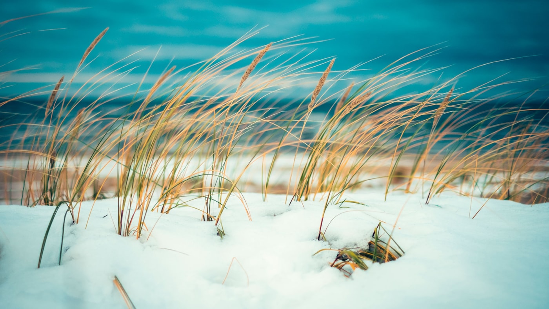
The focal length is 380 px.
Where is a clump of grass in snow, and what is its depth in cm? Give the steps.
Position in the image: (366, 254)
Endpoints: (330, 265), (397, 244)
Size in the image = √((397 - 330)² + (265 - 244)²) = 70 px
Physical size ≈ 27.0 cm
Distance from the camera = focal length · physical size / size in the image = 380 · 27.0 / 70 = 146.6 cm
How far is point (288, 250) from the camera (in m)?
1.492
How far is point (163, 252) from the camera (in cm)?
143.8
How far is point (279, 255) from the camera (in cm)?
146.7
